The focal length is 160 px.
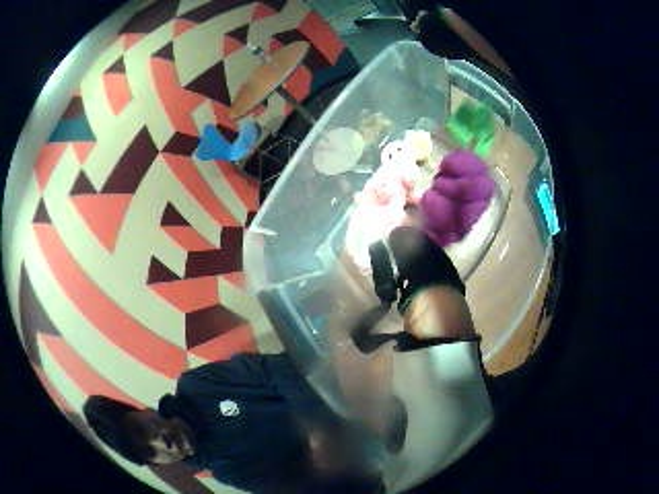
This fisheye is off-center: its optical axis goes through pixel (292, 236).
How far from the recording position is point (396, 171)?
0.716ft

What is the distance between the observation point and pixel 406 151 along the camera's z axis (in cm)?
21.1

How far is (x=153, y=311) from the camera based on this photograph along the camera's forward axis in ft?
2.451
